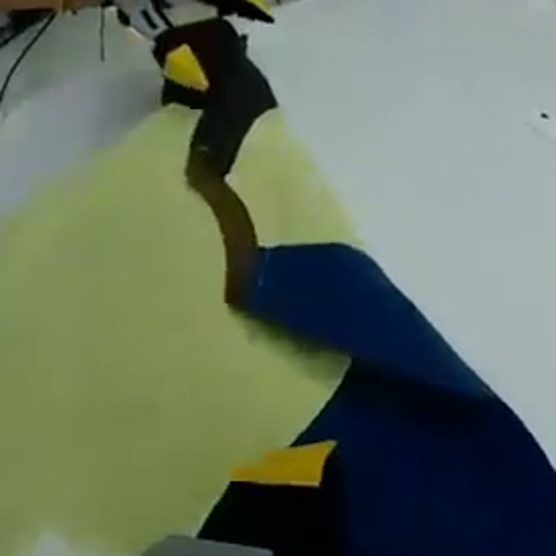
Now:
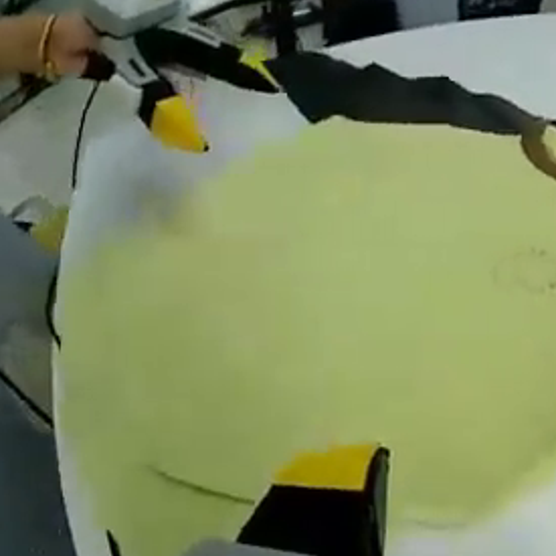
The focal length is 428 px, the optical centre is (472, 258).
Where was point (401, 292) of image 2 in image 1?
[135, 312]
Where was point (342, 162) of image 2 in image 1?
[158, 154]
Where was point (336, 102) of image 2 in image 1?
hidden
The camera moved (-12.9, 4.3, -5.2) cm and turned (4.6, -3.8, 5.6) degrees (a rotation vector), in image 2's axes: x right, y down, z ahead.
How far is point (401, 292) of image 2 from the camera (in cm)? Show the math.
In image 1: (135, 312)
Lens distortion: too large to triangulate
Depth: about 24.0 cm
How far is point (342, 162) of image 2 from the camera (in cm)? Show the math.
In image 1: (158, 154)
Lens distortion: too large to triangulate
Depth: about 33.6 cm
